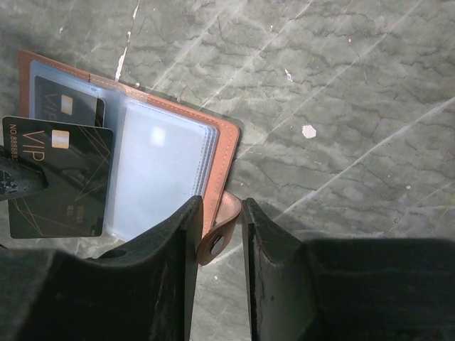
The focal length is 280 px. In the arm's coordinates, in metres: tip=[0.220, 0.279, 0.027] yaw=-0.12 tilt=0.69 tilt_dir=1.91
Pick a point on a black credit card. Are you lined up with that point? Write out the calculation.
Black credit card: pixel (72, 153)
Where the gripper would land if lowered vertically: (237, 189)
Error right in the image ≈ -0.093 m
Error up in the image ≈ 0.020 m
Image right, in the arm's axes = (cos(yaw), sin(yaw)) = (cos(-0.12), sin(-0.12)) = (0.993, -0.120)
Image up, in the arm's axes = (-sin(yaw), cos(yaw)) = (0.120, 0.993)
Move = error right × image right + error up × image up = -0.093 × (0.993, -0.120) + 0.020 × (0.120, 0.993) = (-0.090, 0.031) m
Goal = tip + move = (0.220, 0.279) + (-0.090, 0.031) = (0.130, 0.310) m
Distance to move = √((-0.090)² + 0.031²) = 0.095 m
Lined up (within 0.02 m)? 0.095 ≥ 0.02, so no
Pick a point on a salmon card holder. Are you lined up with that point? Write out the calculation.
Salmon card holder: pixel (173, 150)
Where the gripper would land if lowered vertically: (237, 189)
Error right in the image ≈ -0.036 m
Error up in the image ≈ 0.022 m
Image right, in the arm's axes = (cos(yaw), sin(yaw)) = (cos(-0.12), sin(-0.12)) = (0.993, -0.120)
Image up, in the arm's axes = (-sin(yaw), cos(yaw)) = (0.120, 0.993)
Move = error right × image right + error up × image up = -0.036 × (0.993, -0.120) + 0.022 × (0.120, 0.993) = (-0.033, 0.026) m
Goal = tip + move = (0.220, 0.279) + (-0.033, 0.026) = (0.187, 0.305) m
Distance to move = √((-0.033)² + 0.026²) = 0.042 m
Lined up (within 0.02 m)? 0.042 ≥ 0.02, so no
